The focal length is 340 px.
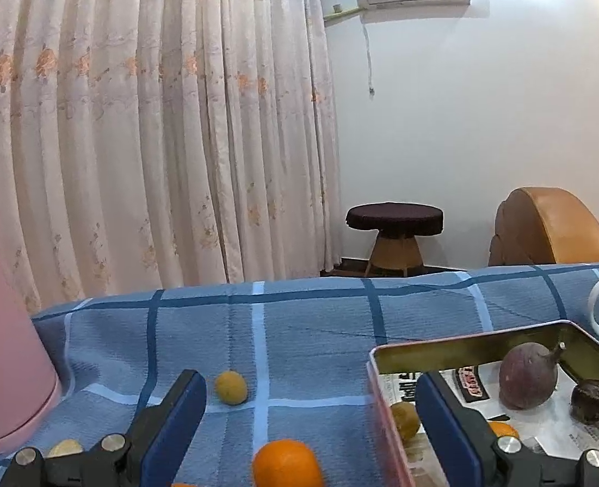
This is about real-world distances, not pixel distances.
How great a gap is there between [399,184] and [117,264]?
2.035 meters

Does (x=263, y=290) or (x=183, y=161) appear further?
(x=183, y=161)

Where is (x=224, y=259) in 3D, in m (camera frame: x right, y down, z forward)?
(-0.344, 0.069, 1.523)

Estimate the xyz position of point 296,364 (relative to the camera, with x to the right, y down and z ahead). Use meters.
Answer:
(-0.003, 0.101, 0.267)

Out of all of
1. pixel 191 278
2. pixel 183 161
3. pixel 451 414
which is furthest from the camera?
pixel 191 278

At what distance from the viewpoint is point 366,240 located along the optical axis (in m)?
2.602

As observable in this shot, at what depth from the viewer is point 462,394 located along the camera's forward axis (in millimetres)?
221

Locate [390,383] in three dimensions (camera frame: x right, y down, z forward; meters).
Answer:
(0.070, 0.106, 0.235)

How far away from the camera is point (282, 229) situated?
1.970 meters

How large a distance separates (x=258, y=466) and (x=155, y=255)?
46.89 inches

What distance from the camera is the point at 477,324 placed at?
274 millimetres

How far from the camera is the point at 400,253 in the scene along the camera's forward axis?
2.024m

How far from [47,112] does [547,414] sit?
119.7 cm

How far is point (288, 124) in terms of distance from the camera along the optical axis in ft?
6.521

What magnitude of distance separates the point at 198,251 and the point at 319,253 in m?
1.175

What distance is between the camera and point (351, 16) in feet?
7.237

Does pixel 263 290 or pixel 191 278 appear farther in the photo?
pixel 191 278

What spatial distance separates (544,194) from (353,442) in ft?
4.653

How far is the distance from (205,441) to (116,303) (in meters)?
0.179

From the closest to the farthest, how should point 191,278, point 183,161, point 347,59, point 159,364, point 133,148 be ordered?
point 159,364, point 133,148, point 183,161, point 191,278, point 347,59

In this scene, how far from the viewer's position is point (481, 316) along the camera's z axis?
0.278 metres

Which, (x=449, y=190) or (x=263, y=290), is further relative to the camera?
(x=449, y=190)

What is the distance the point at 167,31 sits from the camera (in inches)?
43.73
